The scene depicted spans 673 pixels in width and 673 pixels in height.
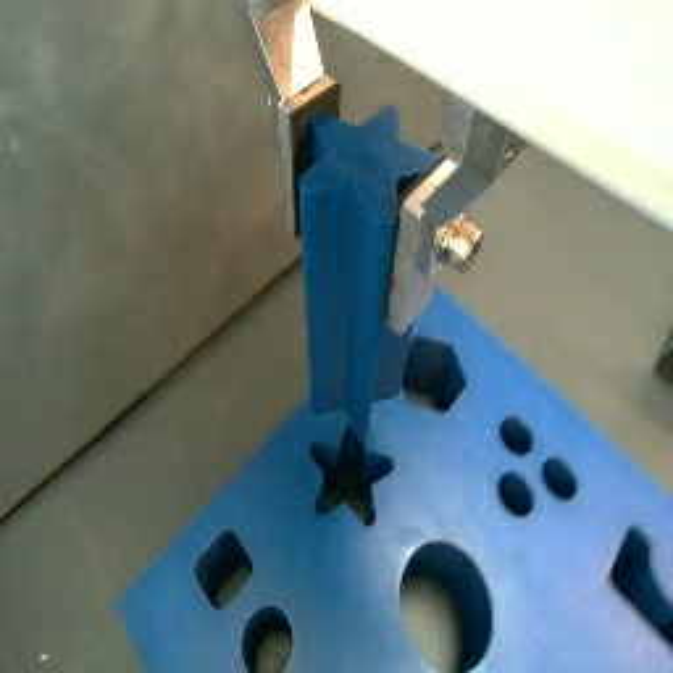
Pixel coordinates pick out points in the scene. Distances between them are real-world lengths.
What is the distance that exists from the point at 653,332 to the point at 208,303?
0.35m

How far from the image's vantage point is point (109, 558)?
0.24m

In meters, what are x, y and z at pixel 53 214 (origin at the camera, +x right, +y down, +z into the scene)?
(-0.167, -0.057, 0.248)

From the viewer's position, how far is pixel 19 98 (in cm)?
23.2

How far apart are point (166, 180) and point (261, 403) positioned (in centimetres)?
13.4

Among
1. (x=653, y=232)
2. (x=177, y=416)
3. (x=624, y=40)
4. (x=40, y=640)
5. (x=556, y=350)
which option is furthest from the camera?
(x=653, y=232)

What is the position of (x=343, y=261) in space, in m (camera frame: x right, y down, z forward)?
(0.005, -0.019, 0.131)

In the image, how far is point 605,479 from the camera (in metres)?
0.22

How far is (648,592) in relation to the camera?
0.20 metres

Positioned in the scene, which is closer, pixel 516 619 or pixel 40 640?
pixel 516 619

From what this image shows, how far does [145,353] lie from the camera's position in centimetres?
28.9

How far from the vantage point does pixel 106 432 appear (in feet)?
0.93

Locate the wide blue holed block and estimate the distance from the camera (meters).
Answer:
[524, 566], 0.196 meters

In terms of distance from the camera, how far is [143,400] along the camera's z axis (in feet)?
0.97

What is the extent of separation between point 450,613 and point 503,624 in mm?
47

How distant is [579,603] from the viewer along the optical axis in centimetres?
18.9

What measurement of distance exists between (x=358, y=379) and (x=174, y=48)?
9.10 inches

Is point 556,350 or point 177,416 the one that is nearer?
point 177,416
